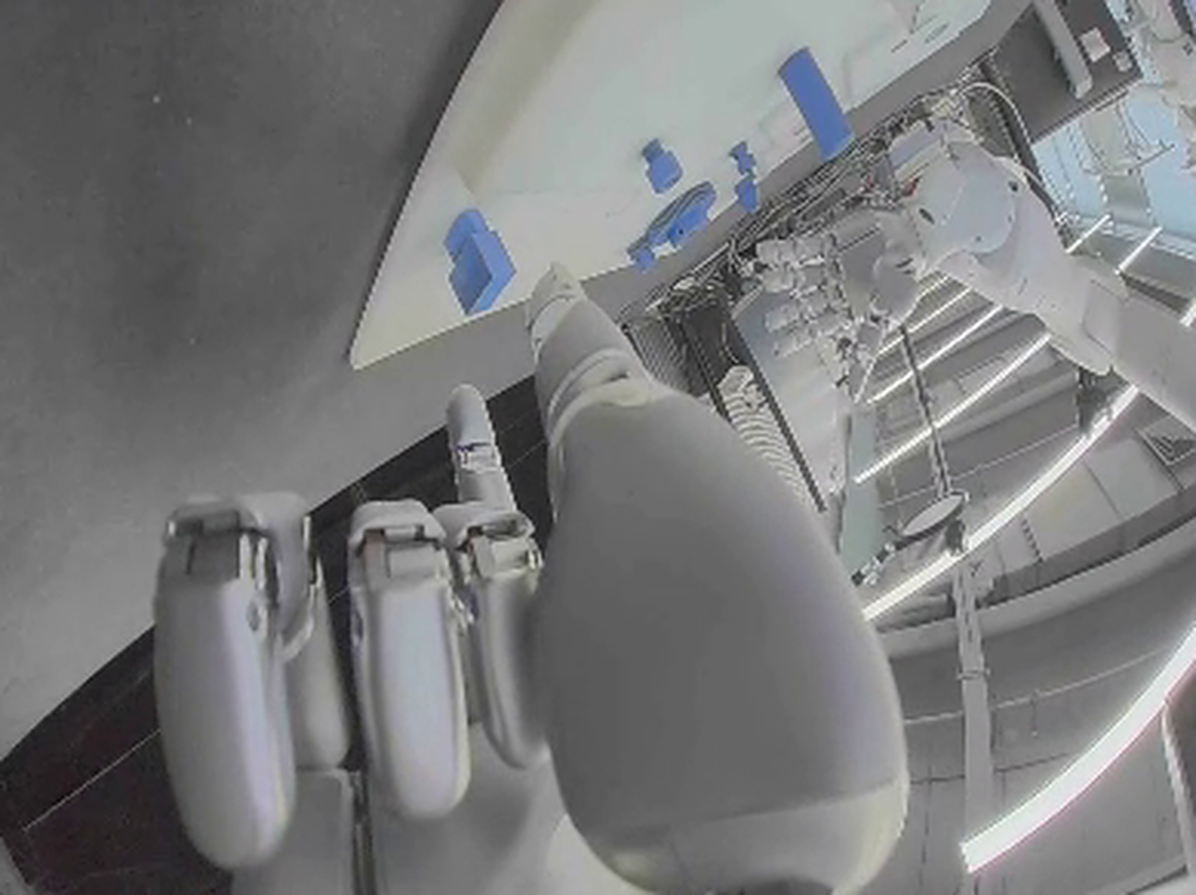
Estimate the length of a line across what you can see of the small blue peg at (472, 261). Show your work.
Physical size ~ 2.0 cm
Endpoints: (451, 273), (503, 246)
Size in pixels = sqrt((503 - 451)**2 + (273 - 246)**2) = 59 px
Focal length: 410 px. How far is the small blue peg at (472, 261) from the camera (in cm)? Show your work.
Distance = focal length * physical size / size in pixels = 410 * 2.0 / 59 = 13.9 cm
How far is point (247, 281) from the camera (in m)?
0.095
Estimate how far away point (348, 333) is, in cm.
16.7
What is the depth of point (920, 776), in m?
1.899
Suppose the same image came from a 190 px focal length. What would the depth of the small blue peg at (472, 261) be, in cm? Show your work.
Distance = focal length * physical size / size in pixels = 190 * 2.0 / 59 = 6.4 cm
